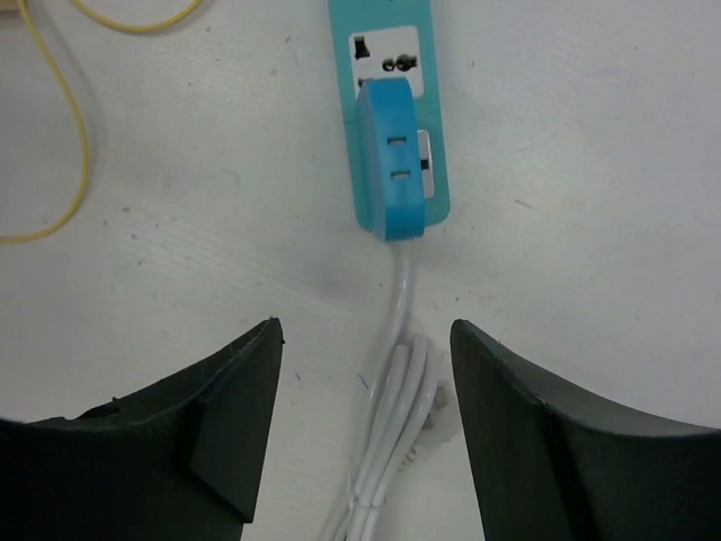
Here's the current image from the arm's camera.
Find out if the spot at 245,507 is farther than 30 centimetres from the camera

nope

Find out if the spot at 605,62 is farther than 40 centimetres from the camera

nope

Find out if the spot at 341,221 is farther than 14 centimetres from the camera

yep

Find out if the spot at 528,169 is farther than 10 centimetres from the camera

yep

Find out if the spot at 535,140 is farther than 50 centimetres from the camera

nope

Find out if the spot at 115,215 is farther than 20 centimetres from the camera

yep

